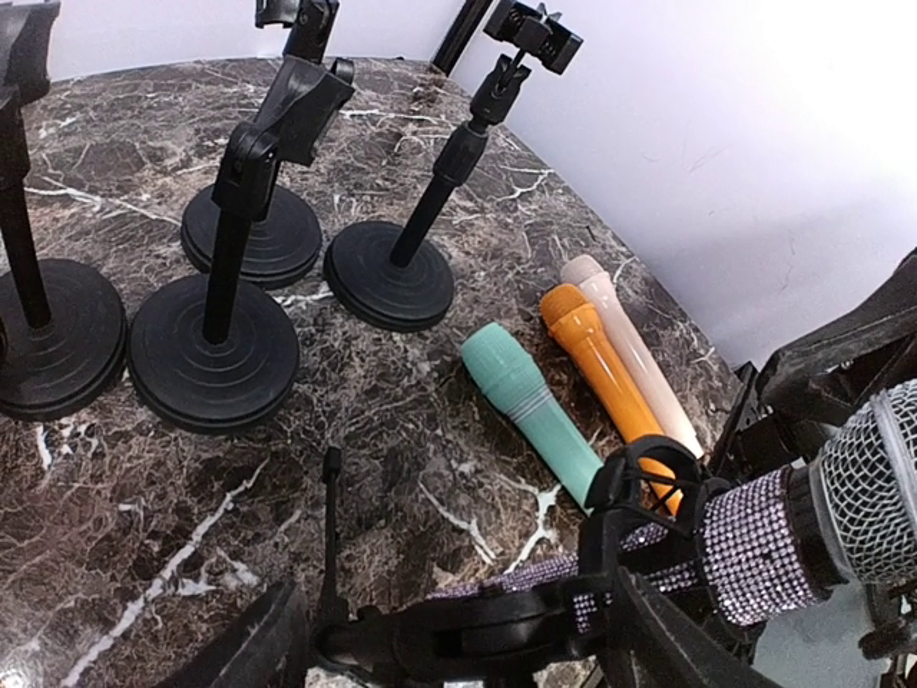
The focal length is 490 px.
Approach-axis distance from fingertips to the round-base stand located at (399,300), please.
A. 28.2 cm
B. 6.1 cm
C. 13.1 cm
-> A
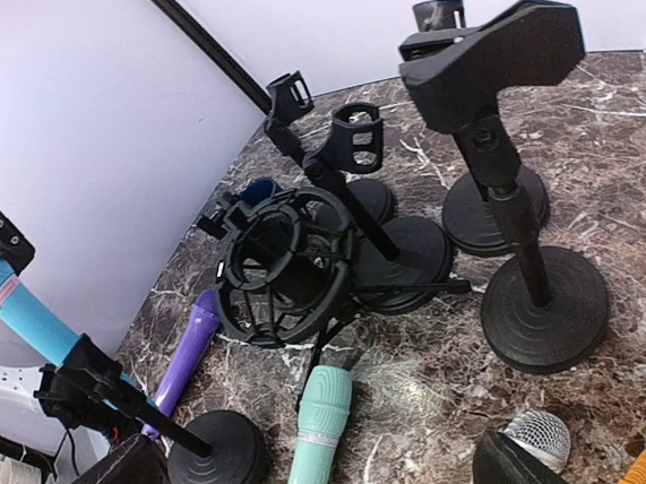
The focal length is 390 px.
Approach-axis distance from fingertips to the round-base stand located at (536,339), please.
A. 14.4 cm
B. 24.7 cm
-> A
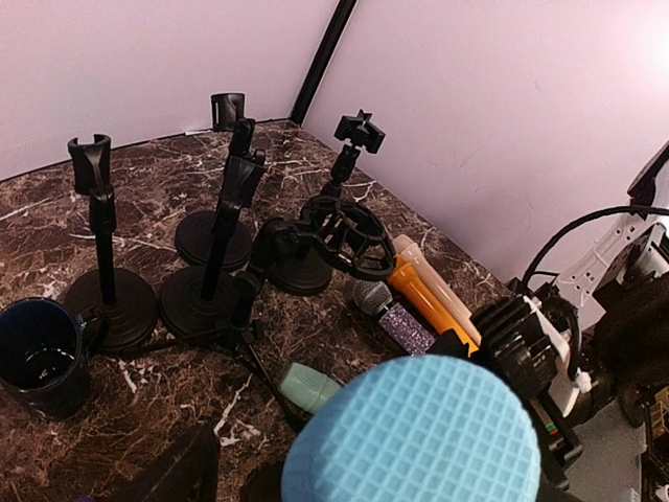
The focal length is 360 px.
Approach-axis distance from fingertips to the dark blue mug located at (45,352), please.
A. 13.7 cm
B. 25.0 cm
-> A
